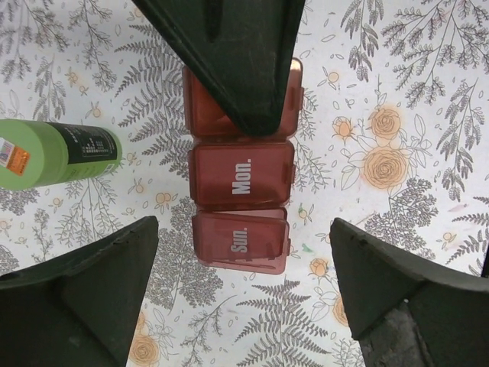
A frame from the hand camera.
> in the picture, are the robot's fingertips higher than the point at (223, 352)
Yes.
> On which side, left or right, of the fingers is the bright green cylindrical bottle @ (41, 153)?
Left.
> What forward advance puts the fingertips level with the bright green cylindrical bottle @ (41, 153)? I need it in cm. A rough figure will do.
6 cm.
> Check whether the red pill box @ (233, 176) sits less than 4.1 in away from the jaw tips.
Yes.
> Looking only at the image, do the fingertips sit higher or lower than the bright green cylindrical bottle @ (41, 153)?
Lower.
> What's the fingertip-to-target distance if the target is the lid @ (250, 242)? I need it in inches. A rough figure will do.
1 in.
